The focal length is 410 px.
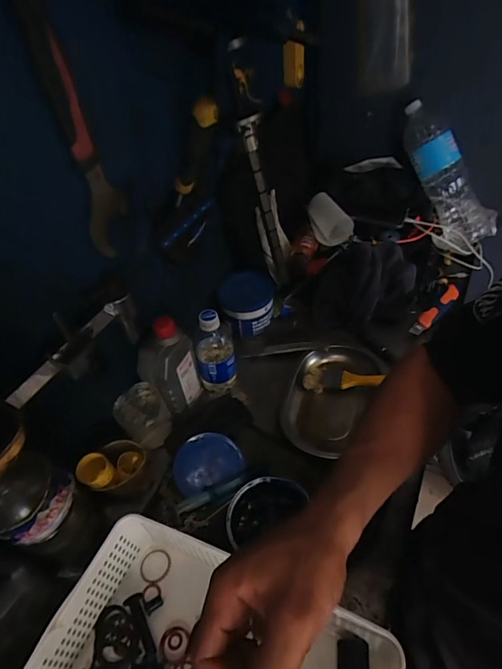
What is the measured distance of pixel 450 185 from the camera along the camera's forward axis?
89.7 cm

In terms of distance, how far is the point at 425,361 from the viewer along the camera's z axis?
0.40m

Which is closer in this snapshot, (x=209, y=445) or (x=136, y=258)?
(x=136, y=258)

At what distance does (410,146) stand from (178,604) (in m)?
0.96

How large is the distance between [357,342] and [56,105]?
1.852 feet

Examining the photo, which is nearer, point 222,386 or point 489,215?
point 222,386

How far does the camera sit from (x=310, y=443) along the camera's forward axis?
2.055ft

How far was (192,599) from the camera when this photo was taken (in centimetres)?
47.3

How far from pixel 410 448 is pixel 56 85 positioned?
0.45 metres

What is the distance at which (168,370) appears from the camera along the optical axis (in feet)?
1.92

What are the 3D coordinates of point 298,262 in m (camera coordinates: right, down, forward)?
(0.094, -0.139, 0.808)

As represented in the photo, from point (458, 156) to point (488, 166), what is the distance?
0.303 feet

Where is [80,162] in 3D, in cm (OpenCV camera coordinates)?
(-17.4, -17.5, 43.0)

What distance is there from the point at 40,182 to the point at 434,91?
0.93 meters

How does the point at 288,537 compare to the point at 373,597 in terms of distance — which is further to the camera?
the point at 373,597

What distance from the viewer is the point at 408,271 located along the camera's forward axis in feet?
2.53

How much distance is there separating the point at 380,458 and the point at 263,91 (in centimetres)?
64.8

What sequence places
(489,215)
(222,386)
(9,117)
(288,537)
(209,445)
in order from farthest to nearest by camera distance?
(489,215) > (222,386) > (209,445) > (9,117) > (288,537)

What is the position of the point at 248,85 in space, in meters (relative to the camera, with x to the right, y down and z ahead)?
(-0.004, -0.407, 0.690)

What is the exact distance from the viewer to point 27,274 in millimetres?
412

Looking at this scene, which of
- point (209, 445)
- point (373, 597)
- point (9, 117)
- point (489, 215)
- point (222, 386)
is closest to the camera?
point (9, 117)

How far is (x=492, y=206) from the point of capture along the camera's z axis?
97.1 centimetres

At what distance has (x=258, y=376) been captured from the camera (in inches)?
29.41
